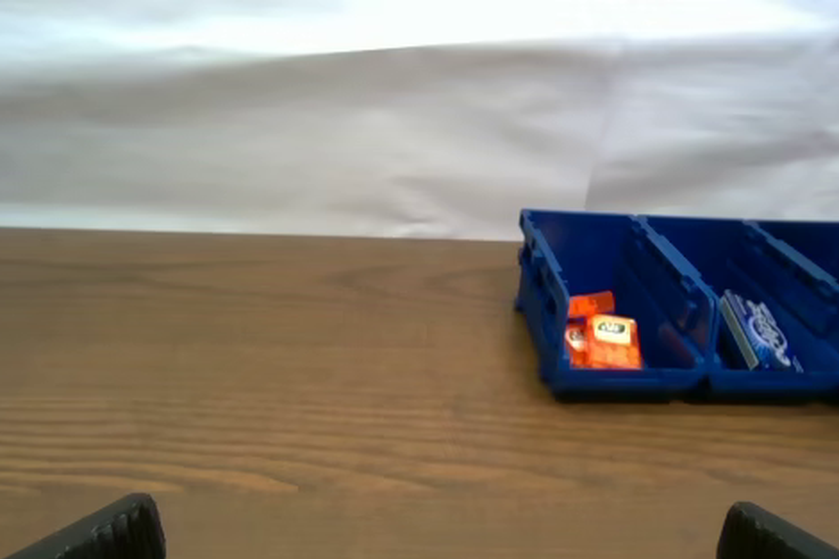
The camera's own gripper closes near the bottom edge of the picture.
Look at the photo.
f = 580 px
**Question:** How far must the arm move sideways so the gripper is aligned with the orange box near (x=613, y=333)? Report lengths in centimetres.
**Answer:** right: 11.2

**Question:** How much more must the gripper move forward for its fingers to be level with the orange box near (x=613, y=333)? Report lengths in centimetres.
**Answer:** 30.3

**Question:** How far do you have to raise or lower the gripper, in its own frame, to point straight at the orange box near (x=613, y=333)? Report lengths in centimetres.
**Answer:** down: 11.7

